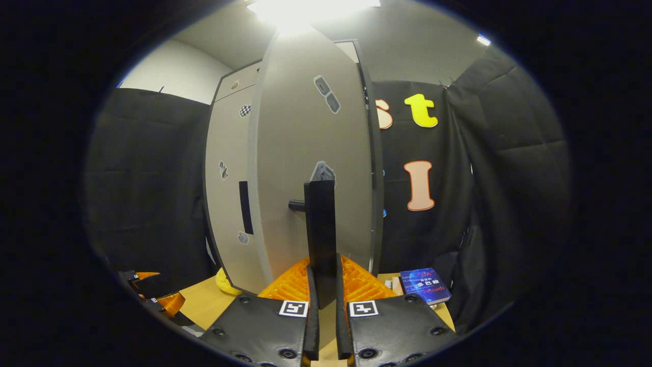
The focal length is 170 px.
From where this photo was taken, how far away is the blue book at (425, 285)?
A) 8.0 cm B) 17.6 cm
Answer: B) 17.6 cm
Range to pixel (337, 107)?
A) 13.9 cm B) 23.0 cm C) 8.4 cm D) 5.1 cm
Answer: A) 13.9 cm
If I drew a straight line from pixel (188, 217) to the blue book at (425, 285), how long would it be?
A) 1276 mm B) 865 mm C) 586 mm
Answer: C) 586 mm
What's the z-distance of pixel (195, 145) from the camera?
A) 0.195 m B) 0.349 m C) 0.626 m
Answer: B) 0.349 m
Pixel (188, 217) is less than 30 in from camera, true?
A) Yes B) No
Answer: A) Yes
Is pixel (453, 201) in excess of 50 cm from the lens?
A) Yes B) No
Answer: B) No
